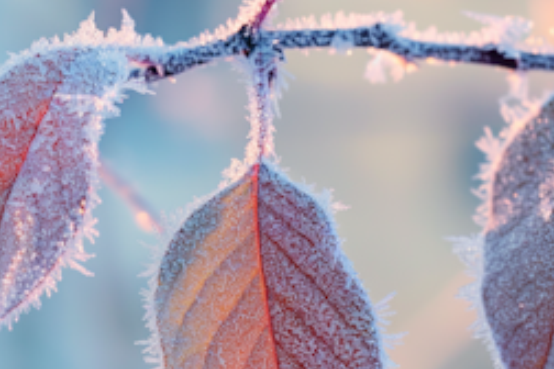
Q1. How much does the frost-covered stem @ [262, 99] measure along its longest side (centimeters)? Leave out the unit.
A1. 1.4

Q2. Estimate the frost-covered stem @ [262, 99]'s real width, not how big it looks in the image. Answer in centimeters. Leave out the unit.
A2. 0.3

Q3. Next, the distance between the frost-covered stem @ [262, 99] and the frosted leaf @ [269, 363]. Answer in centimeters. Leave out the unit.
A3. 3.2

